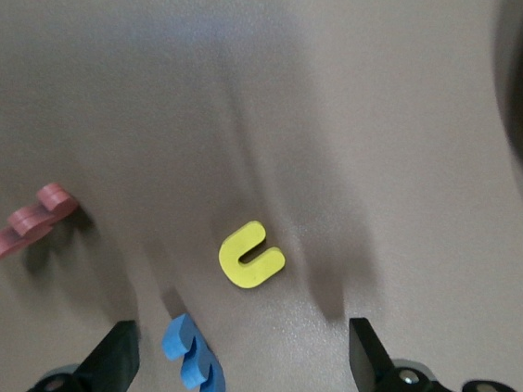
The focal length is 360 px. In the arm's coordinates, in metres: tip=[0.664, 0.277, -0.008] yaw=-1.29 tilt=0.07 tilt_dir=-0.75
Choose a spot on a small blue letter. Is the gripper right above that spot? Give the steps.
Small blue letter: pixel (193, 370)
Where the gripper would land: (244, 323)
Gap right in the picture ≈ -0.020 m
Gap up in the picture ≈ -0.006 m
Picture right, in the arm's axes = (cos(yaw), sin(yaw)) = (cos(-1.29), sin(-1.29)) = (0.277, -0.961)
Picture up, in the arm's axes = (-sin(yaw), cos(yaw)) = (0.961, 0.277)
Move = gap right × picture right + gap up × picture up = -0.020 × (0.277, -0.961) + (-0.006) × (0.961, 0.277) = (-0.011, 0.018) m
New position = tip + move = (0.664, 0.277) + (-0.011, 0.018) = (0.653, 0.295) m
Distance to move = √((-0.011)² + 0.018²) = 0.021 m
Lined up (within 0.02 m)? 0.021 ≥ 0.02, so no
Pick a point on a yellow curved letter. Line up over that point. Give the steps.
Yellow curved letter: pixel (234, 264)
Where the gripper would land: (244, 323)
Gap right in the picture ≈ -0.003 m
Gap up in the picture ≈ 0.031 m
Picture right, in the arm's axes = (cos(yaw), sin(yaw)) = (cos(-1.29), sin(-1.29)) = (0.277, -0.961)
Picture up, in the arm's axes = (-sin(yaw), cos(yaw)) = (0.961, 0.277)
Move = gap right × picture right + gap up × picture up = -0.003 × (0.277, -0.961) + 0.031 × (0.961, 0.277) = (0.029, 0.011) m
New position = tip + move = (0.664, 0.277) + (0.029, 0.011) = (0.693, 0.288) m
Distance to move = √(0.029² + 0.011²) = 0.031 m
Lined up before the move (within 0.02 m)? 0.031 ≥ 0.02, so no
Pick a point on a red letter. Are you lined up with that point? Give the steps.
Red letter: pixel (28, 221)
Where the gripper would land: (244, 323)
Gap right in the picture ≈ -0.077 m
Gap up in the picture ≈ 0.053 m
Picture right, in the arm's axes = (cos(yaw), sin(yaw)) = (cos(-1.29), sin(-1.29)) = (0.277, -0.961)
Picture up, in the arm's axes = (-sin(yaw), cos(yaw)) = (0.961, 0.277)
Move = gap right × picture right + gap up × picture up = -0.077 × (0.277, -0.961) + 0.053 × (0.961, 0.277) = (0.030, 0.089) m
New position = tip + move = (0.664, 0.277) + (0.030, 0.089) = (0.694, 0.366) m
Distance to move = √(0.030² + 0.089²) = 0.094 m
Lined up (within 0.02 m)? 0.094 ≥ 0.02, so no
